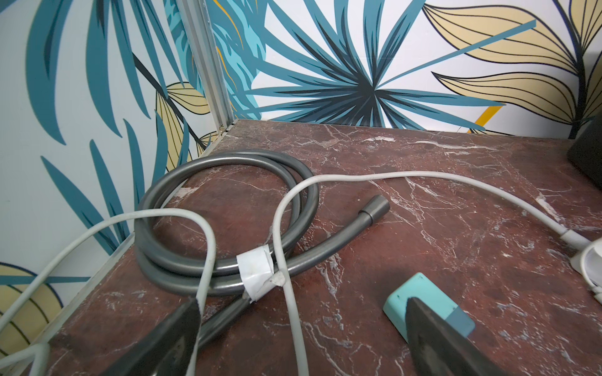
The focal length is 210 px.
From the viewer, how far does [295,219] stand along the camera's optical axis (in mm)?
229

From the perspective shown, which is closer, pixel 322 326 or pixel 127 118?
pixel 322 326

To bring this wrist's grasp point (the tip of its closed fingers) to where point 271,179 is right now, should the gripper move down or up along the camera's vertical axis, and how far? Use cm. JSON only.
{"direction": "up", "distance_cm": 6.1}

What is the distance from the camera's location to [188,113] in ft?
1.299

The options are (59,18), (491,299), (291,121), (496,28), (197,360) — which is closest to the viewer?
(197,360)

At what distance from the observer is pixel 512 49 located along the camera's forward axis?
320 millimetres

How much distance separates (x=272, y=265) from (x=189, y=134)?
13.35 inches

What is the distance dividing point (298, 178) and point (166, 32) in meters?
0.305

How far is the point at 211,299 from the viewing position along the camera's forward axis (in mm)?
191

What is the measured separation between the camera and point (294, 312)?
0.155 meters

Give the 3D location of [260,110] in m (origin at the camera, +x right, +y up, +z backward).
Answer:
(-0.087, 0.159, -0.463)

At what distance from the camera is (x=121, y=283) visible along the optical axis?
204 millimetres

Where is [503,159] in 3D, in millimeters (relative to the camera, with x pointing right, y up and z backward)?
(301, 38, -311)

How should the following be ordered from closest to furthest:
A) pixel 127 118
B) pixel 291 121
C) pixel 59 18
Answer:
pixel 59 18 < pixel 127 118 < pixel 291 121

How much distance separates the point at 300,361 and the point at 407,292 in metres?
0.092

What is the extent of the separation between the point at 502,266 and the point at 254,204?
0.872ft

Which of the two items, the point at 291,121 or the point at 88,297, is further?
the point at 291,121

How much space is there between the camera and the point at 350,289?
191 millimetres

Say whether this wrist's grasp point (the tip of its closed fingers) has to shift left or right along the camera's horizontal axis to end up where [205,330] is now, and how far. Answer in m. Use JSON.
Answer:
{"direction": "left", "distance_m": 0.072}

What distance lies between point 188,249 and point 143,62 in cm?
26.4

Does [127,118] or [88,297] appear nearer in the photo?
[88,297]

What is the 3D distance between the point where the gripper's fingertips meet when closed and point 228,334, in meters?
0.113

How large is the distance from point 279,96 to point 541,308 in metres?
0.448

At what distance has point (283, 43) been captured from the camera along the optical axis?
1.235 feet

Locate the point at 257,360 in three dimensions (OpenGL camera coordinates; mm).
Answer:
(-32, -122, -158)

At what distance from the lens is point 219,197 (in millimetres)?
282

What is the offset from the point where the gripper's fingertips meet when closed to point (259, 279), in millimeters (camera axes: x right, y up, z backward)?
(-32, -18, -71)
